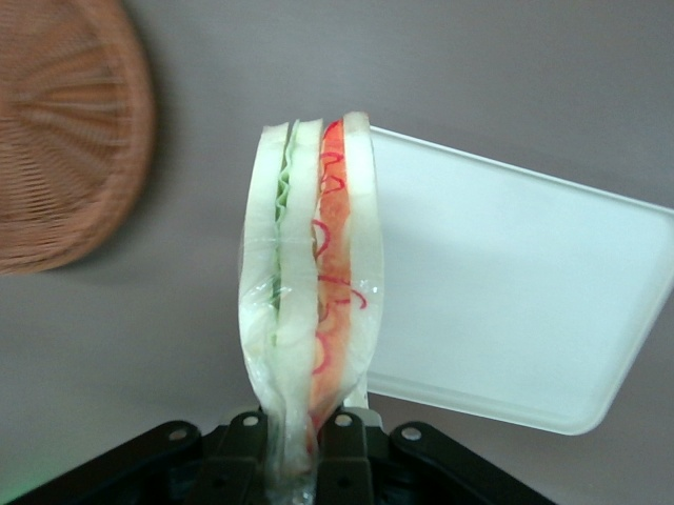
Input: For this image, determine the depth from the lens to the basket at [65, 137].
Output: 0.362 m
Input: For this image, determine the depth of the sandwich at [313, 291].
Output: 0.128 m
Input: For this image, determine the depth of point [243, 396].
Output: 0.453 m
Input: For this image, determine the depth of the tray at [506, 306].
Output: 0.423 m
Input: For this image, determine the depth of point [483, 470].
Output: 0.095 m
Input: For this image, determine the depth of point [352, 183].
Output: 0.148 m
